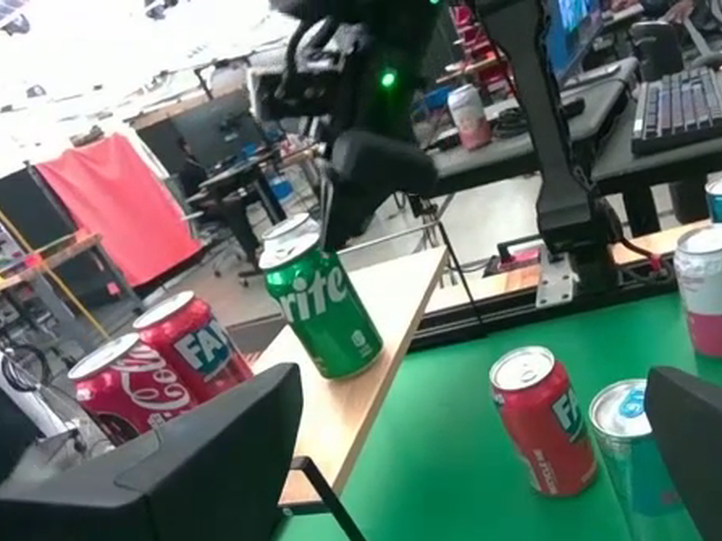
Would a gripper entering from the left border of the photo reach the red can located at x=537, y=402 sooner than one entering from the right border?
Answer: No.
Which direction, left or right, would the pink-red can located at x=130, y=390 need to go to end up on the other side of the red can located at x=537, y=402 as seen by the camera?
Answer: Right.
